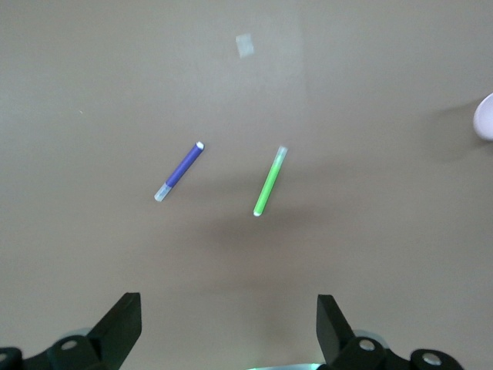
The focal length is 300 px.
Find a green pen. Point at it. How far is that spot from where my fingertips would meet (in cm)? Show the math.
Where the fingertips would meet: pixel (230, 301), depth ≈ 16.4 cm
Green pen: pixel (269, 183), depth ≈ 53.0 cm
Ahead = object depth - fingertip depth = 53.0 - 16.4 = 36.6 cm
Right of the fingertips ≈ 4.8 cm
Down from the fingertips ≈ -7.2 cm
Straight-line distance = √(ahead² + right² + down²) = √(36.6² + 4.8² + (-7.2)²) = 37.6 cm
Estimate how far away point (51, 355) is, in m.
0.10
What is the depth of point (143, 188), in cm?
54.6
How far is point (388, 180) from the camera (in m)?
0.53
